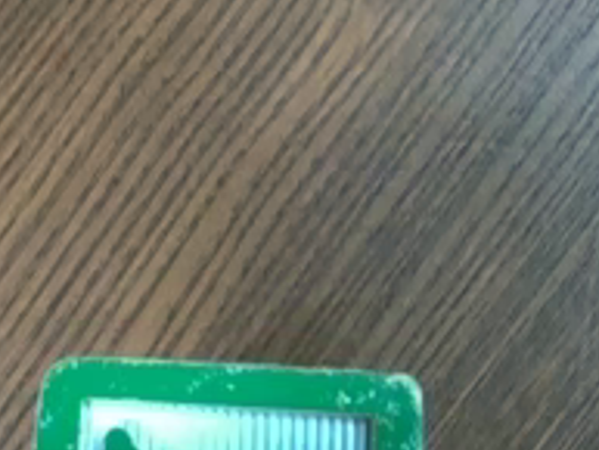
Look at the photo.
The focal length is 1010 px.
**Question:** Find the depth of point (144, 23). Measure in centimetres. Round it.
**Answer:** I'd estimate 17 centimetres.

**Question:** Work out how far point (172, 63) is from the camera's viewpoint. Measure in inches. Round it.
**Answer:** 7 inches, roughly.

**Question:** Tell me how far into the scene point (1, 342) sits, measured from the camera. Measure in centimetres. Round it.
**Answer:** That's 16 centimetres.

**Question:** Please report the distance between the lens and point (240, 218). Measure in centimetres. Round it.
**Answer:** 16 centimetres or so.

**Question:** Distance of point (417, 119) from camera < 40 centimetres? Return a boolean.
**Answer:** True

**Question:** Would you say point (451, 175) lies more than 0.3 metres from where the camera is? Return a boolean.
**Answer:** False

